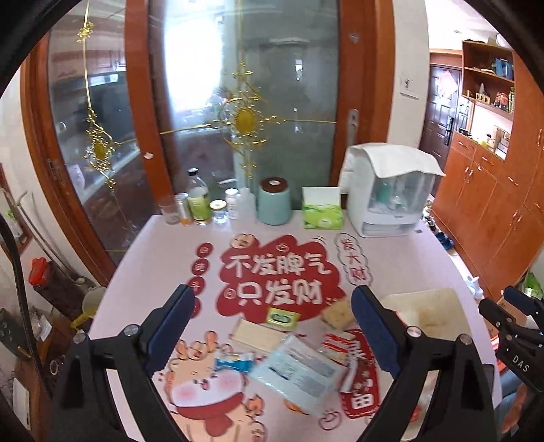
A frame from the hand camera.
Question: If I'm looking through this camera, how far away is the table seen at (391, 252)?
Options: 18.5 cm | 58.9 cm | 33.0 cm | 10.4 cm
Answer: 58.9 cm

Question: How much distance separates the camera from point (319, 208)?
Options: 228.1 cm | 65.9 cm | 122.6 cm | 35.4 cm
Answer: 65.9 cm

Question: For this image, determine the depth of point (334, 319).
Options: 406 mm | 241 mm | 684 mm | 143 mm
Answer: 406 mm

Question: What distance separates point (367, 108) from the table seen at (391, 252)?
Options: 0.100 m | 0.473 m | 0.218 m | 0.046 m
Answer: 0.473 m

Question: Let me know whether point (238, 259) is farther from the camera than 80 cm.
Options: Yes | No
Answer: No

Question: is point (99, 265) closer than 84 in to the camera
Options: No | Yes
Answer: Yes

